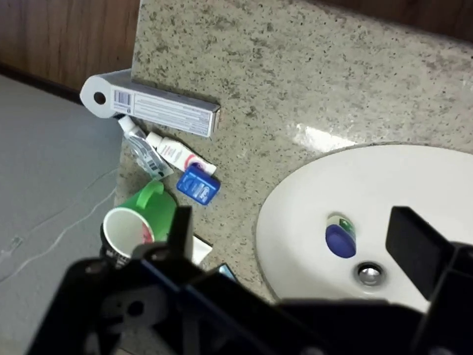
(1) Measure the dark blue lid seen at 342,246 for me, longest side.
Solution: 46 mm
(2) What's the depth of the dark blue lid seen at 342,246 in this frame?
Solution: 452 mm
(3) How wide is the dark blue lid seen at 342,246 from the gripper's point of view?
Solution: 30 mm
